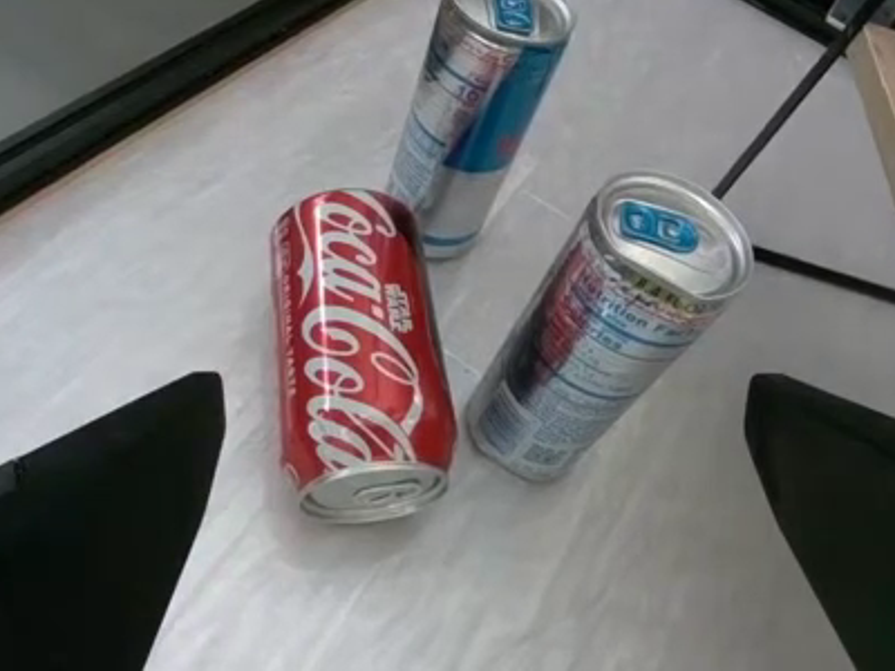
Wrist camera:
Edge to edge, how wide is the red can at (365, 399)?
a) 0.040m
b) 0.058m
b

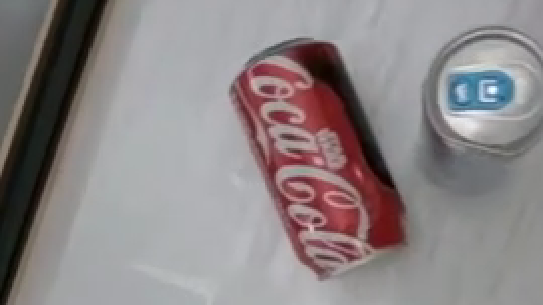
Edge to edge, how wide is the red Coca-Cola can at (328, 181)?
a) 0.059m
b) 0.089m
a

